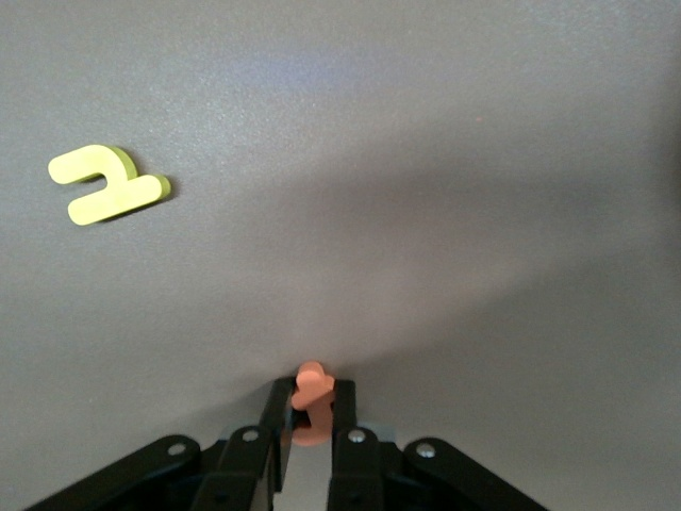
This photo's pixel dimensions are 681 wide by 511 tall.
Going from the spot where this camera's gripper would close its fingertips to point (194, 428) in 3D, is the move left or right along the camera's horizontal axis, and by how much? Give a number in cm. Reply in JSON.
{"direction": "left", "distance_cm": 4.8}

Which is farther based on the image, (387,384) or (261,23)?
(387,384)

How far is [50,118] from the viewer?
0.452 ft

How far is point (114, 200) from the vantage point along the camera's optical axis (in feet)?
0.447

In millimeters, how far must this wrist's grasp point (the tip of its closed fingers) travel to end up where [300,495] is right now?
38

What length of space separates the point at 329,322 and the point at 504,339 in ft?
0.212

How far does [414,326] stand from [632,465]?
10.5 centimetres

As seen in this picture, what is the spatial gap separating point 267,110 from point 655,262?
0.144m

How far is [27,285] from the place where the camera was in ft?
0.494

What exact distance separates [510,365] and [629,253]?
5.7cm

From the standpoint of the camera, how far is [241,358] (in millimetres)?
155

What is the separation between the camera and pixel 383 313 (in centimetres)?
14.9

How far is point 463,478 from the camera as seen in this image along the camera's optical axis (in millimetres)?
99

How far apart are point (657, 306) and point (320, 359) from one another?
123mm

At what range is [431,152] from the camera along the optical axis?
137 mm

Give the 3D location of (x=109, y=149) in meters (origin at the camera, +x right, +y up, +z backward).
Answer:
(-0.076, 0.035, -0.133)

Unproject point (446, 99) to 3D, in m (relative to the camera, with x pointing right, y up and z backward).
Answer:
(0.034, 0.051, -0.133)

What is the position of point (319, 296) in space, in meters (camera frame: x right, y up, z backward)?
(-0.008, -0.014, -0.149)

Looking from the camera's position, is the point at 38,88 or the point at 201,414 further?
the point at 201,414

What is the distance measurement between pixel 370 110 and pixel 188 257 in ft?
0.266

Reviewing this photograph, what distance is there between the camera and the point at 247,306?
0.493ft

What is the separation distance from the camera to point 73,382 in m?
0.159

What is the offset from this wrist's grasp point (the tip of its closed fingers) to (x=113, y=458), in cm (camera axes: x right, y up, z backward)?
(-8.2, -2.2, -0.2)

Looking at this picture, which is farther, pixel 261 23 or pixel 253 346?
pixel 253 346

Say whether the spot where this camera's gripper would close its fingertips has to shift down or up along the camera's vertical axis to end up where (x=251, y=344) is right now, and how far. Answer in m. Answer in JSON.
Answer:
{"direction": "up", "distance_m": 0.027}
